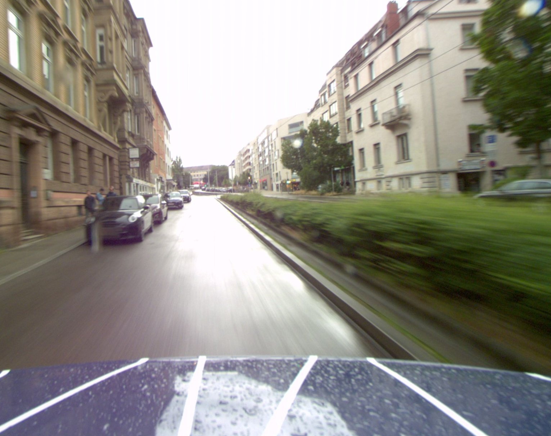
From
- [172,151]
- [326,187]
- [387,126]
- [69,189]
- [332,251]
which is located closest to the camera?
[332,251]

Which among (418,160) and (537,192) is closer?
(537,192)

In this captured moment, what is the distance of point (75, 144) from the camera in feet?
43.3

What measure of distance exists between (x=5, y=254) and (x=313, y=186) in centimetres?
4963

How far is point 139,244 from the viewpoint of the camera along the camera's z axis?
30.9 feet

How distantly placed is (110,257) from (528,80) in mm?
19561

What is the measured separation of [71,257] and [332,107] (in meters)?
49.4

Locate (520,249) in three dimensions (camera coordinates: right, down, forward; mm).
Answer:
(1933, 238, 3247)

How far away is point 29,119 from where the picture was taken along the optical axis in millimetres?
8762

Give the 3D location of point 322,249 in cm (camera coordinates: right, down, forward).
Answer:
(86, 63, 726)

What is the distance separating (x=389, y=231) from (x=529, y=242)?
4.94 ft

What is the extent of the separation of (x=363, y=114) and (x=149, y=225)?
32.3m

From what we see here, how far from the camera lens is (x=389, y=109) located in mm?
32024

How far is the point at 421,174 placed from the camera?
2893 centimetres

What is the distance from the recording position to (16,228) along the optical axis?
810 centimetres

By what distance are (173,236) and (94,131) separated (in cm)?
810

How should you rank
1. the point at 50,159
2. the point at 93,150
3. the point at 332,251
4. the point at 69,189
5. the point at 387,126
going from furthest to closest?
the point at 387,126 → the point at 93,150 → the point at 69,189 → the point at 50,159 → the point at 332,251

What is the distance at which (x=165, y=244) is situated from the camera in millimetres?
9812

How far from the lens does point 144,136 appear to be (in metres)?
26.2

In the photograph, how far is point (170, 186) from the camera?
5180 centimetres

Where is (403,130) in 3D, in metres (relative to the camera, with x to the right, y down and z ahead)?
(10.36, -7.52, 30.41)

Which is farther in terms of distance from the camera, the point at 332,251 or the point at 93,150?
the point at 93,150
